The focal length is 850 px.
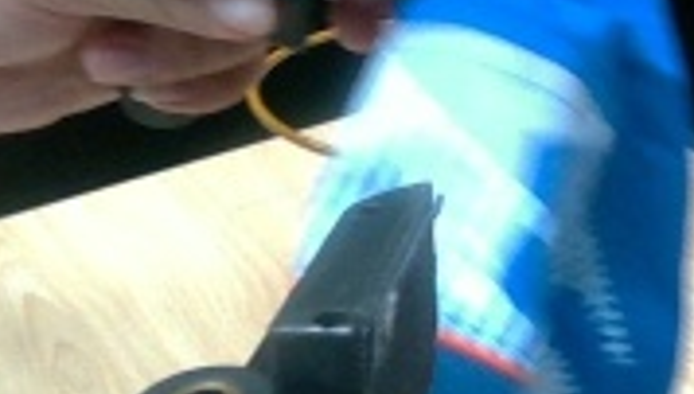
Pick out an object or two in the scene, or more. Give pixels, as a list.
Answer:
- blue sock [547, 236]

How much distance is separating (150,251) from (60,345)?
94 millimetres

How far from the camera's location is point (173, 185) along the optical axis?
66.4 centimetres

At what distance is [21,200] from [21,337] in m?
0.998

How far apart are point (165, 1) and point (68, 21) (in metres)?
0.032

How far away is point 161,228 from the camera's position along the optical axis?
618 millimetres

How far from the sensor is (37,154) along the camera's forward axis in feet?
4.745

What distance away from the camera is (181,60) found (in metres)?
0.214

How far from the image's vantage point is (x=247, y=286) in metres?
0.553

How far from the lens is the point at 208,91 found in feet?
0.760

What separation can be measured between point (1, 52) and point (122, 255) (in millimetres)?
395

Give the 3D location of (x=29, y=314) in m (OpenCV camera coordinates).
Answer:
(-0.182, 0.070, 0.549)

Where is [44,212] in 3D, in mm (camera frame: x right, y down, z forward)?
(-202, 12, 644)

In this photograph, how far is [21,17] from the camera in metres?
0.202

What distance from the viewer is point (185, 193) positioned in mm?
656
